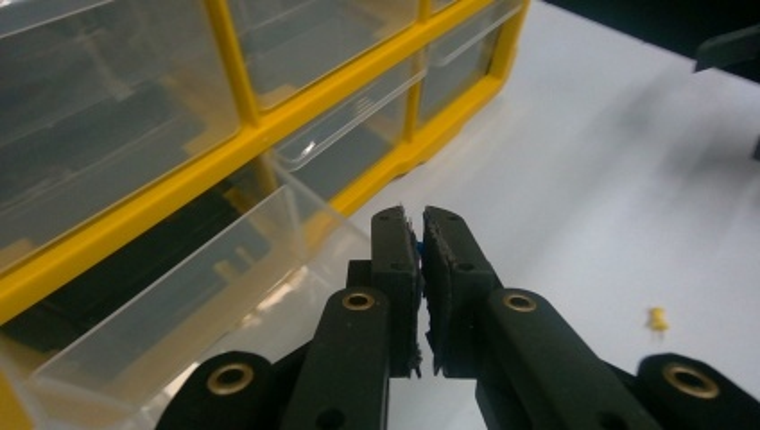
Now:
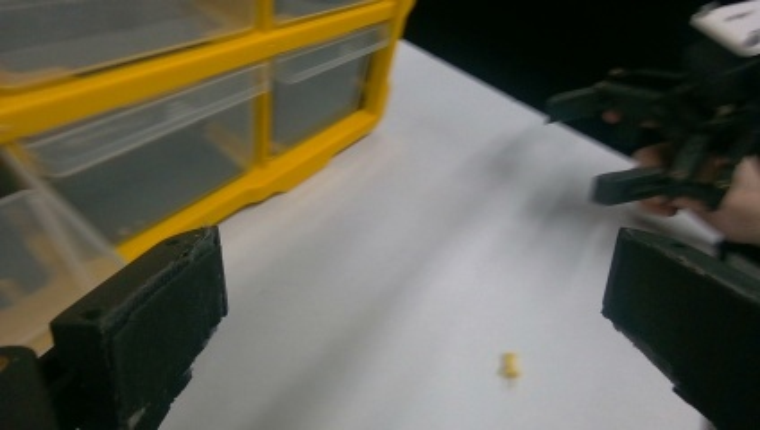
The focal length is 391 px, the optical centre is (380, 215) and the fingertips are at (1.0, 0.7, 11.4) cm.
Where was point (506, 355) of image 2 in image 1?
[653, 309]
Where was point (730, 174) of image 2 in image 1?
out of view
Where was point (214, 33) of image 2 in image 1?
[386, 32]
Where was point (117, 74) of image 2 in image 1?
[325, 84]
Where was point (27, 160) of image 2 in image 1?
[277, 161]
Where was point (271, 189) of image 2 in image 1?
[416, 160]
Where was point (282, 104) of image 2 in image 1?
[427, 84]
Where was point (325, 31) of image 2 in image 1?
[469, 9]
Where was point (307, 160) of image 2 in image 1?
[444, 131]
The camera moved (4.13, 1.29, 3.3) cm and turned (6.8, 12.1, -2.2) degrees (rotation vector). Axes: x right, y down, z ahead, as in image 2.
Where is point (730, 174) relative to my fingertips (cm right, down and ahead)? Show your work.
Match in image 1: out of view, so can't triangulate
Estimated depth: about 24.4 cm
Right of the camera: about 22.1 cm
Down from the camera: about -2.6 cm
Offset = (right, down, depth) - fingertips = (22.1, -2.6, 24.4) - (1.0, 0.7, 11.4) = (21.1, -3.3, 13.0) cm
If I closed now, would that point be between the fingertips? no
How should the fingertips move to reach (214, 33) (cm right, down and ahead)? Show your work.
Match in image 1: (386, 32)
Lens distortion: small
With the camera's turn undone = (386, 32) rotated by (-6.8, -12.1, 2.2) degrees = (310, 82)
Parallax in x = 310 - 214 = 96 px
Pixels from centre = 310 - 380 = -70 px
Depth = (focal length * move right - pixels from centre * move ahead) / parallax = (391 * 4.13 - (-70) * 3.3) / 96 = (1614.83 - (-231)) / 96 = 1845.83 / 96 = 19.2 cm
Right of the camera: about -8.2 cm
Down from the camera: about -9.1 cm
Offset = (right, down, depth) - fingertips = (-8.2, -9.1, 19.2) - (1.0, 0.7, 11.4) = (-9.2, -9.8, 7.8) cm
If I closed now, would that point be between the fingertips? no
